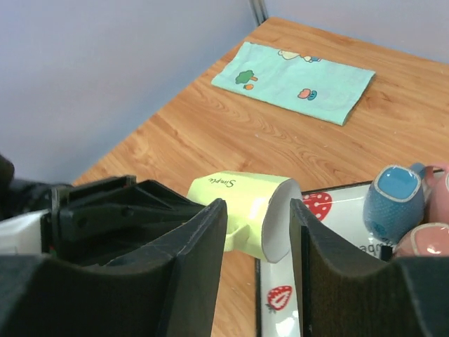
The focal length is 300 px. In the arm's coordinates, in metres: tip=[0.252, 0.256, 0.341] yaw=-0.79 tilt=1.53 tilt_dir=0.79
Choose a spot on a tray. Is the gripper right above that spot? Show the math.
Tray: pixel (340, 187)
Spot straight below the gripper: (325, 327)
Offset right in the picture ≈ 0.049 m
Offset up in the picture ≈ 0.198 m
Picture right, in the arm's axes = (cos(yaw), sin(yaw)) = (cos(-0.79), sin(-0.79)) = (0.704, -0.710)
Picture up, in the arm's axes = (-sin(yaw), cos(yaw)) = (0.710, 0.704)
Move = offset right · picture right + offset up · picture up = 0.049 · (0.704, -0.710) + 0.198 · (0.710, 0.704) = (0.175, 0.105) m
Target = tip + move = (0.252, 0.256) + (0.175, 0.105) = (0.427, 0.361) m
Length of the move = √(0.175² + 0.105²) = 0.204 m
Lined up (within 0.02 m)? 0.204 ≥ 0.02, so no
